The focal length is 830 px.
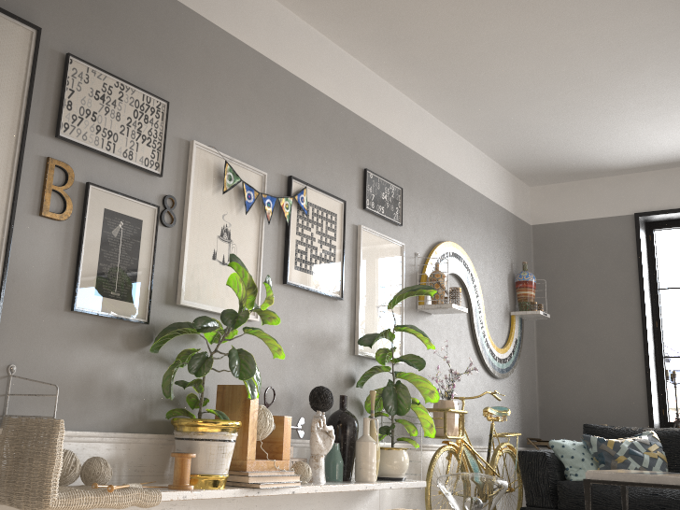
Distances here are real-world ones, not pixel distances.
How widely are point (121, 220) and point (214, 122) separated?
0.85 meters

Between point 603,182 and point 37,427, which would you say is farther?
point 603,182

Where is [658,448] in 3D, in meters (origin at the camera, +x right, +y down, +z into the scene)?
(2.17, 1.31, 5.85)

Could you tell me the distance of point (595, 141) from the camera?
6742 mm

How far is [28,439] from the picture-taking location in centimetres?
282

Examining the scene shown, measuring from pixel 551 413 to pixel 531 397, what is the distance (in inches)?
8.7

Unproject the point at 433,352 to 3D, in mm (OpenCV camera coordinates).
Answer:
(630, 654, 5678)

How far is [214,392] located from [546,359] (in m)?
4.45

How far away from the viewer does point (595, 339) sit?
24.4 feet

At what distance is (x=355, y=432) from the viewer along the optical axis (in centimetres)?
459

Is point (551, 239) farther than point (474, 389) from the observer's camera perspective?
Yes

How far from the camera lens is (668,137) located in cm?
662

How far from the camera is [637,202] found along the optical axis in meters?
7.45

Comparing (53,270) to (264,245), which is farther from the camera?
(264,245)

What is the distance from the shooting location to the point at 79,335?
3.26m

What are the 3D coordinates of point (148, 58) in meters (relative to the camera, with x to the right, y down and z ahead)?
(-0.88, -0.90, 3.71)

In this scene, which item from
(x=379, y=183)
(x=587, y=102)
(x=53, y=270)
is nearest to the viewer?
(x=53, y=270)

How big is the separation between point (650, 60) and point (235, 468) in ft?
11.9

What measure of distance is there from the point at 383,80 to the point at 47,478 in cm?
373

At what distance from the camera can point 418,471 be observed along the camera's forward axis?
5573mm

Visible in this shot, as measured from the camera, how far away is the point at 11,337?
9.80ft

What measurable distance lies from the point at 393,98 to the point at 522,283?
7.70 ft

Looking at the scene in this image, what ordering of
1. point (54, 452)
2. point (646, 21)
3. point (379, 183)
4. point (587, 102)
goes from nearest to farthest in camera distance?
point (54, 452), point (646, 21), point (379, 183), point (587, 102)
